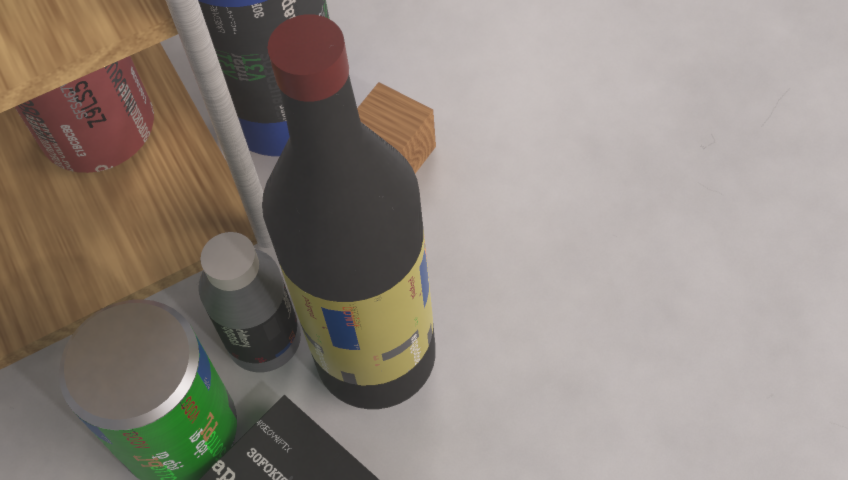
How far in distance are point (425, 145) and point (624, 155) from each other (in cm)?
13.7

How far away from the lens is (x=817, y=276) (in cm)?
69.8

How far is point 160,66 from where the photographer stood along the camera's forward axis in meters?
0.79

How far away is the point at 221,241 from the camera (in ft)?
1.99

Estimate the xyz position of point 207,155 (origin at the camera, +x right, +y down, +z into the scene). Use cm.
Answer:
(-14.8, -5.8, 75.2)

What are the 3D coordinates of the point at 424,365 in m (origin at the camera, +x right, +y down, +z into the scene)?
(0.000, 0.075, 0.655)

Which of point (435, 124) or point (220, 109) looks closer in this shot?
point (220, 109)

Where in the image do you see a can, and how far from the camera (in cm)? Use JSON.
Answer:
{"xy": [148, 391], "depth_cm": 56.4}

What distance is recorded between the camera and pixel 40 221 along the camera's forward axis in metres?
0.73

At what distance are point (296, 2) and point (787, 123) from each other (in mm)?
349

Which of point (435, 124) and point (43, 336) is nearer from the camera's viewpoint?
point (43, 336)

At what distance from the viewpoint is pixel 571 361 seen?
67.9 centimetres

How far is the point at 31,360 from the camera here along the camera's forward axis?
698 mm

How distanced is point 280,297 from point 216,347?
0.09 metres

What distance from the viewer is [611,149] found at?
753 mm

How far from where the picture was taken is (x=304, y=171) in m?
0.48

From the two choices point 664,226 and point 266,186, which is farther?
point 664,226

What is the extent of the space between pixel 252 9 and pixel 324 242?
196 mm
